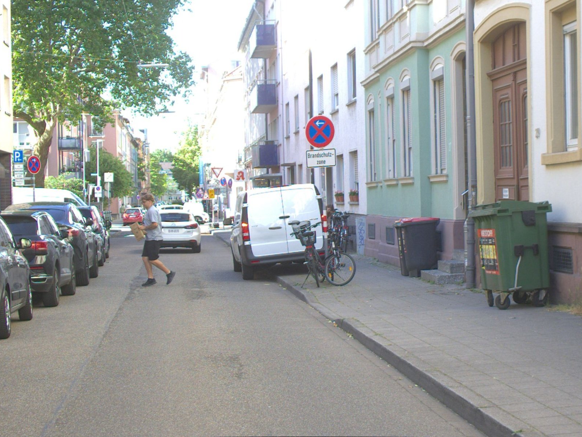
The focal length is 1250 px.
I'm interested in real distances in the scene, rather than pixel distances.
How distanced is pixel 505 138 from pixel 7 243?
8.32 meters

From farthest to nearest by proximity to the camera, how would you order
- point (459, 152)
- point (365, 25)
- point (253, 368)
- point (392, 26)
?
point (365, 25) > point (392, 26) > point (459, 152) > point (253, 368)

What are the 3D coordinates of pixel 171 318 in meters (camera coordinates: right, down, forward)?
(-1.65, 1.37, 17.30)

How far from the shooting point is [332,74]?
135ft

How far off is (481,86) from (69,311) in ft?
24.4

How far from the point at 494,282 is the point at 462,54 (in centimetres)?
680

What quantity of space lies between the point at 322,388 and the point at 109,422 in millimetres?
2346

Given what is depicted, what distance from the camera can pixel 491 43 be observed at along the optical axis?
19627 millimetres

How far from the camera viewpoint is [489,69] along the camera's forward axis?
19702 millimetres

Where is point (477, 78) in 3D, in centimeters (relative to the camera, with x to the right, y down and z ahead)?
(327, -245, 2184)

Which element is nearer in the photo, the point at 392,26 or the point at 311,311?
the point at 311,311

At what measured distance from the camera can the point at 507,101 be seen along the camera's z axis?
64.1ft

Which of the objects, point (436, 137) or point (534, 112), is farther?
point (436, 137)

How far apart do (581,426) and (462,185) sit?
14.4 metres

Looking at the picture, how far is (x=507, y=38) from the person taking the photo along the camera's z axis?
19.2 metres

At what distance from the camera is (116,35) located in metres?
67.4

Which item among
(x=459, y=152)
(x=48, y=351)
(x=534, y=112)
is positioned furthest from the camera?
(x=459, y=152)

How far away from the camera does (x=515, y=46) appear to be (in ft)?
62.5

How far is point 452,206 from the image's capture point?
2307cm

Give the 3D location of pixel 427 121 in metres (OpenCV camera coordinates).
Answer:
(2.66, -1.86, 24.15)

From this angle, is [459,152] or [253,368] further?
[459,152]

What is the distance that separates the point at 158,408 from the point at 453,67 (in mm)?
14448

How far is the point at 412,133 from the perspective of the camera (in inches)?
1015
